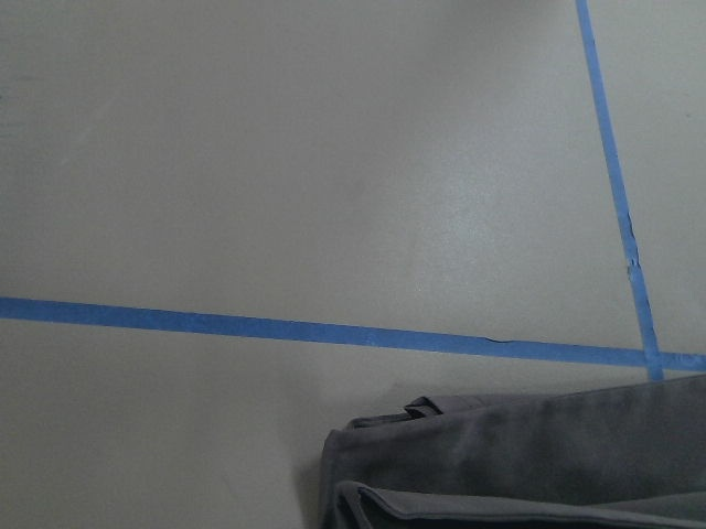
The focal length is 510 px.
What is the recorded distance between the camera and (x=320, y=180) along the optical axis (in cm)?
29.8

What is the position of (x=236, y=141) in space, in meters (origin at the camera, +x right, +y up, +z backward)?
(-0.068, 0.073, -0.297)

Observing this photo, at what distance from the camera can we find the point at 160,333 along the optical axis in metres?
0.250

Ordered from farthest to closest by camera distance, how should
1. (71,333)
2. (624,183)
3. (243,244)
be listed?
(624,183) > (243,244) > (71,333)

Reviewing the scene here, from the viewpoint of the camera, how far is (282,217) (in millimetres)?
285

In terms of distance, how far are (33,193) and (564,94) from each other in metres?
0.338

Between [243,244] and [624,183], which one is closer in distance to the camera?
[243,244]

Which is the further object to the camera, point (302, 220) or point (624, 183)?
point (624, 183)

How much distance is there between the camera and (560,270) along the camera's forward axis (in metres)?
0.306

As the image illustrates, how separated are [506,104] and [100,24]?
261 mm

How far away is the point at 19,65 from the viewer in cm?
28.8

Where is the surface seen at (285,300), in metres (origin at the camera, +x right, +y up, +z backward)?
(-0.036, -0.017, -0.268)

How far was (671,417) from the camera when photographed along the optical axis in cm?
28.3

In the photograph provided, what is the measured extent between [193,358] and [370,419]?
0.090 metres

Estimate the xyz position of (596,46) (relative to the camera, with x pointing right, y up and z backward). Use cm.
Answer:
(18.3, 16.7, -38.6)

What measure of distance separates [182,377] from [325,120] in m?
0.171

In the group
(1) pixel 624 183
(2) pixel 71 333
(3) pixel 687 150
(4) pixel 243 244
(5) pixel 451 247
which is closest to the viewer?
(2) pixel 71 333

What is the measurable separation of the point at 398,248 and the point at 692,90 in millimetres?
281

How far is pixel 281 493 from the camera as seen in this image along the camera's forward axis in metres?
0.234

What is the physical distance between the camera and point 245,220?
280mm

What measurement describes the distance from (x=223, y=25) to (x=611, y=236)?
279 millimetres

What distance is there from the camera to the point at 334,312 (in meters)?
0.270
